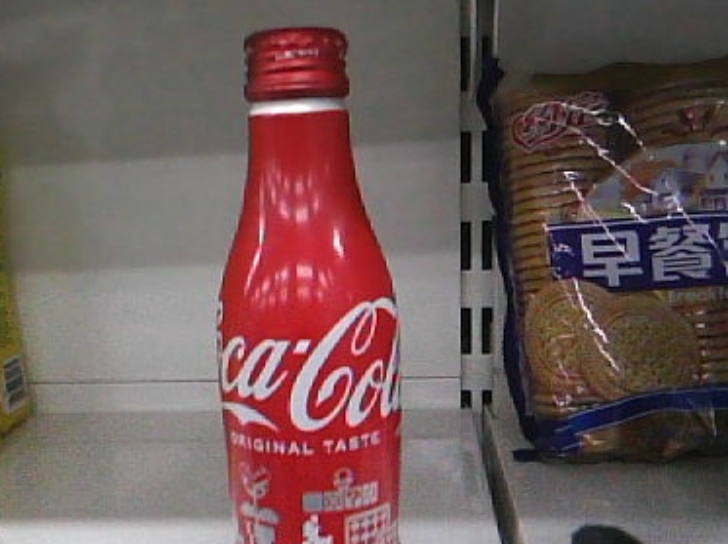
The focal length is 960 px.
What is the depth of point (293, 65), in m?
0.25
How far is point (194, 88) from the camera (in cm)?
54.4
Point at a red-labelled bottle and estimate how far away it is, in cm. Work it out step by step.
Location: (307, 312)
Edge pixels: (219, 372), (398, 368)
Size in pixels = √((398 - 219)² + (372 - 368)²) = 179 px
Actual size ≈ 5.0 cm
Distance = focal length × actual size / size in pixels = 960 × 5.0 / 179 = 26.8 cm
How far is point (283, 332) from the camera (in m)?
0.25
